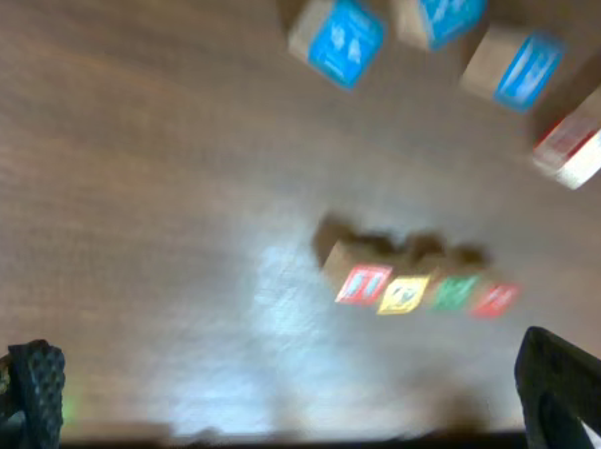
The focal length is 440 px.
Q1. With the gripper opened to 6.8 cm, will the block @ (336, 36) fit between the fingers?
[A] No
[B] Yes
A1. [B]

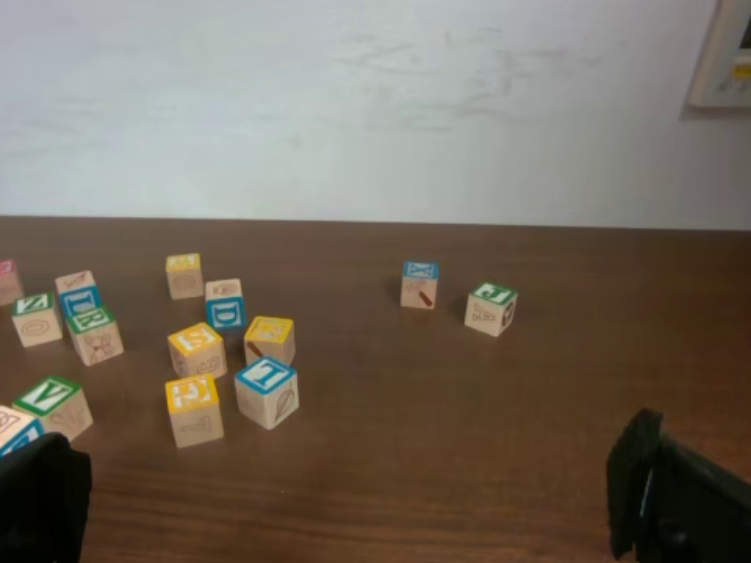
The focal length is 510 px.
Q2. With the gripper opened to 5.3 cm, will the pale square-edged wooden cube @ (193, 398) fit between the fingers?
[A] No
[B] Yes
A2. [B]

